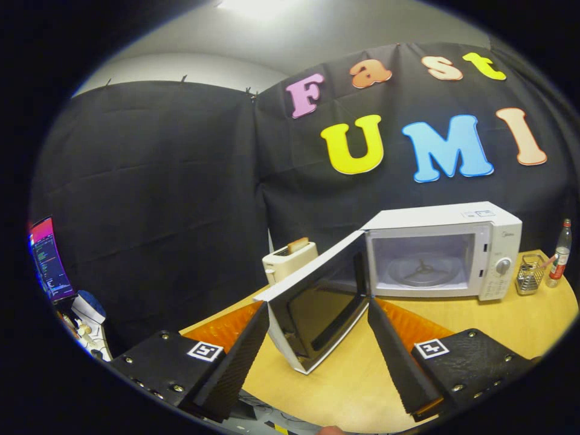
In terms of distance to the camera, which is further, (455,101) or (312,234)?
(312,234)

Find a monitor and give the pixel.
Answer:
(51,260)

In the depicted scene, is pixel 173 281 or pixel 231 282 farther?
pixel 231 282

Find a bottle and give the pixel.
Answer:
(560,254)

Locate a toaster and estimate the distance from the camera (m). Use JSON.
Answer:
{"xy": [288, 258], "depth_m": 0.638}

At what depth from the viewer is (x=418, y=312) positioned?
358 millimetres

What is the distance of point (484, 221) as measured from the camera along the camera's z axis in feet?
0.904

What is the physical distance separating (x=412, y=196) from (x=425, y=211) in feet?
0.709

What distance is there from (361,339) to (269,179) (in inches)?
40.76

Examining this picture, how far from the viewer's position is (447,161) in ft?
1.842

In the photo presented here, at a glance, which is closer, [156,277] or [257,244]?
[156,277]

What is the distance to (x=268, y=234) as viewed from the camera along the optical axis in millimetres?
1205

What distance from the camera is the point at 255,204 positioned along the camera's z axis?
3.759 ft

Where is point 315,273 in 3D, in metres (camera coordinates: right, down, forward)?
(0.040, 0.106, 0.310)

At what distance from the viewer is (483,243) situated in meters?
0.270

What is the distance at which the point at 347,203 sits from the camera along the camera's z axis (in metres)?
0.907

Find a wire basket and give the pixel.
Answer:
(529, 275)

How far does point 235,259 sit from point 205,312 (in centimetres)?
38.1

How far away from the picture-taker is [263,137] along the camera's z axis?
114.5cm

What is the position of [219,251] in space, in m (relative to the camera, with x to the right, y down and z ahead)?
(-0.370, 0.197, 0.972)

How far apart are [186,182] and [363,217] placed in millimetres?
880
